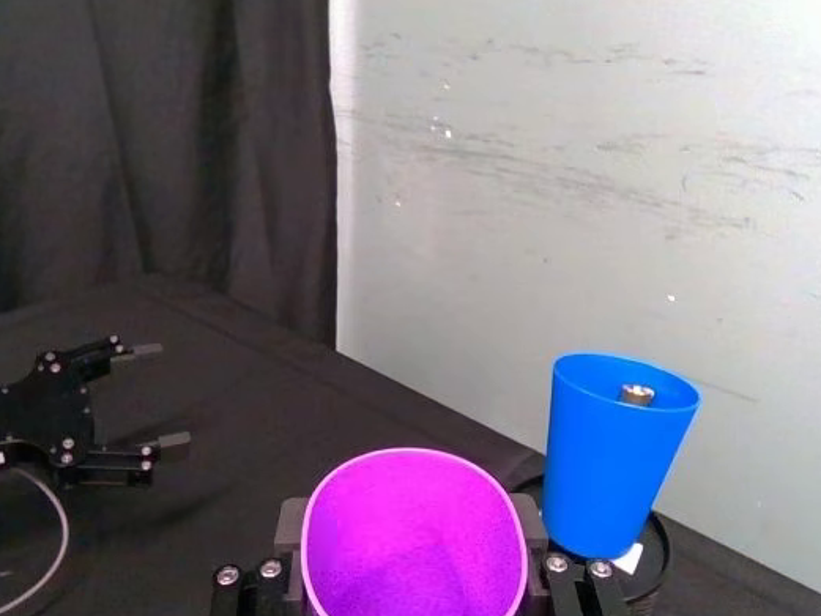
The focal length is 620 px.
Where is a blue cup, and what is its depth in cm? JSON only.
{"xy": [612, 448], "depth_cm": 25.8}
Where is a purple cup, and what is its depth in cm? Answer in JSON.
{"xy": [413, 538], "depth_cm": 16.8}
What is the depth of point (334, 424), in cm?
55.2
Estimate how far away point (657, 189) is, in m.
0.65
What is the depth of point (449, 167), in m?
0.83
